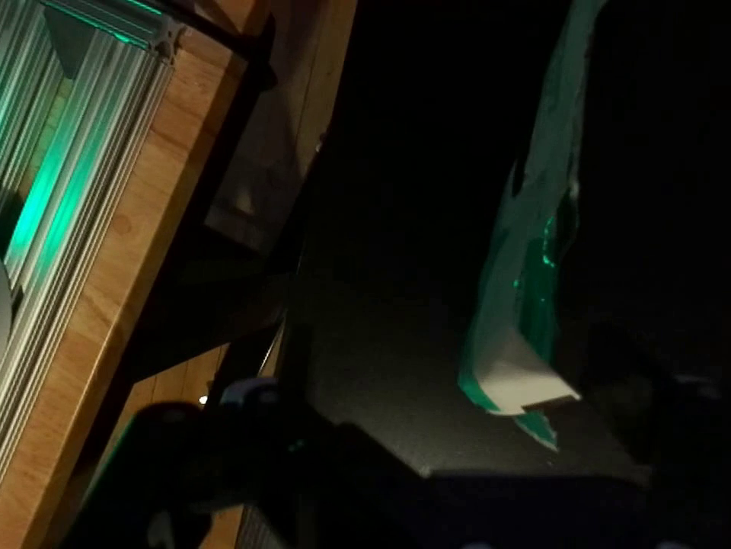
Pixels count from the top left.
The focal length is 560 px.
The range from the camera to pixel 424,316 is 34.3cm.
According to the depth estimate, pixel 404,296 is 34.4cm from the camera.
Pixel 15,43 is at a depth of 34.8cm.
